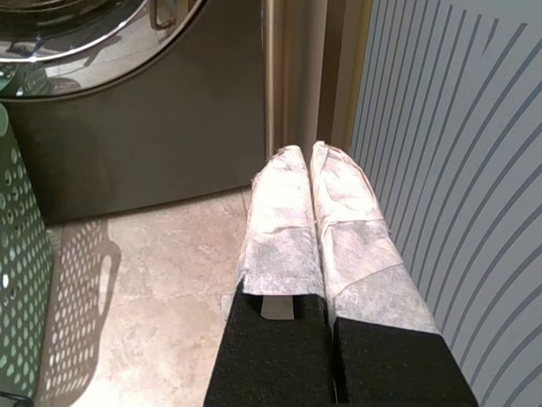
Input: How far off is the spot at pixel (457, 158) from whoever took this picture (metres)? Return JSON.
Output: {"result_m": 0.241}
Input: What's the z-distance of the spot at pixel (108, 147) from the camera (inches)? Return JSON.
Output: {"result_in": 31.0}
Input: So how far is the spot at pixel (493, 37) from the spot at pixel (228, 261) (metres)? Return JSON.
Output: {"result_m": 0.702}
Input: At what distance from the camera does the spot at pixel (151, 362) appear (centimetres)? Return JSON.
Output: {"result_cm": 75.2}
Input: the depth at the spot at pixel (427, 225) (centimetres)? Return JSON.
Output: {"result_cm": 28.4}
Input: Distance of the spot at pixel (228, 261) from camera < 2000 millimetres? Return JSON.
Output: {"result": true}
